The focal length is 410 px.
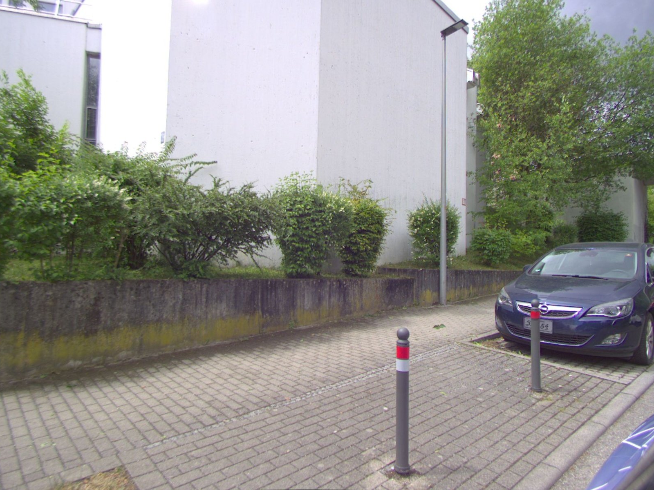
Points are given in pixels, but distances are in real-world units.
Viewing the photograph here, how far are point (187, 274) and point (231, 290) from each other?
67 centimetres

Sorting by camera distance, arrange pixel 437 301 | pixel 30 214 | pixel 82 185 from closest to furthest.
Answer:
1. pixel 30 214
2. pixel 82 185
3. pixel 437 301

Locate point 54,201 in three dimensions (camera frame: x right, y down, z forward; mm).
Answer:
(-2897, -440, 4195)

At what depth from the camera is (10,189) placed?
3941 millimetres

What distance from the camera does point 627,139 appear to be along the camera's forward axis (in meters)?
15.8

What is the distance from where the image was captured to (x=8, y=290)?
396 centimetres

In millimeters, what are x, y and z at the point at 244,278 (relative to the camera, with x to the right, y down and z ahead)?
(-1222, 471, 5949)

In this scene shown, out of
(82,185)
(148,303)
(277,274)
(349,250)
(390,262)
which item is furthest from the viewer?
(390,262)

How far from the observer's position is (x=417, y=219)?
31.4ft

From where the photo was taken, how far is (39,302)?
13.6 feet

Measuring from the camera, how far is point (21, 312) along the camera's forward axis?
13.2 feet

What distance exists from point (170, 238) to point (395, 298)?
16.6ft

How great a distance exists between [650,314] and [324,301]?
440 cm

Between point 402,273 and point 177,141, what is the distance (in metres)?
5.52

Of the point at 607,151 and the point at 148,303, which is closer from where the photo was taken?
the point at 148,303

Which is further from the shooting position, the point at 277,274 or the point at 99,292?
the point at 277,274

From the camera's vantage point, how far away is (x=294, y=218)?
664 cm

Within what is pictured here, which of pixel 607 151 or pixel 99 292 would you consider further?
pixel 607 151

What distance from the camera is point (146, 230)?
192 inches

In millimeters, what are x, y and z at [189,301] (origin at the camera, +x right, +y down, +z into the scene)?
(-1824, 718, 5299)

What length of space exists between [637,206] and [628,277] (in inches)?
772

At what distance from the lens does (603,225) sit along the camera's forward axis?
19028mm

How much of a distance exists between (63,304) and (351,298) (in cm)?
464
